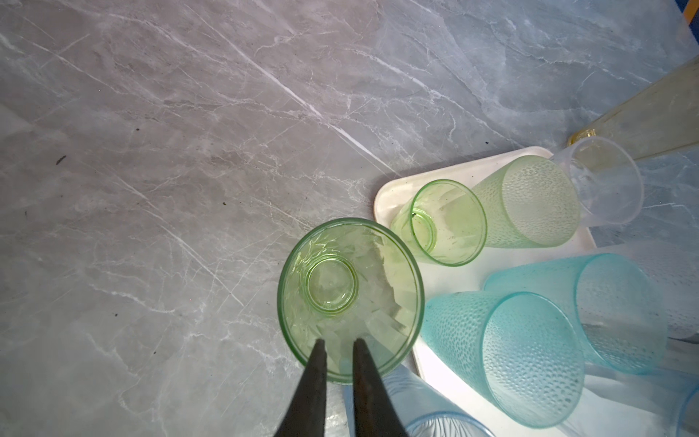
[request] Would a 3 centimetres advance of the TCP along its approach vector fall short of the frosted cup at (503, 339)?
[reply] yes
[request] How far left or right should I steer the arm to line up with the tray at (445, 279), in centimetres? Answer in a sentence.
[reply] Lining my fingers up with the tray at (445, 279) takes a sideways move of 12.5 centimetres to the right.
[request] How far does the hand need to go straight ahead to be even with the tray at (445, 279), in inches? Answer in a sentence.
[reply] The forward offset of the tray at (445, 279) from the gripper's fingertips along the gripper's axis is 6.3 inches.
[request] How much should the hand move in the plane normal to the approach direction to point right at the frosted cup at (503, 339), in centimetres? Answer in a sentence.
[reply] The sideways and vertical offset from the gripper's axis to the frosted cup at (503, 339) is 11.1 centimetres to the right and 5.6 centimetres down.
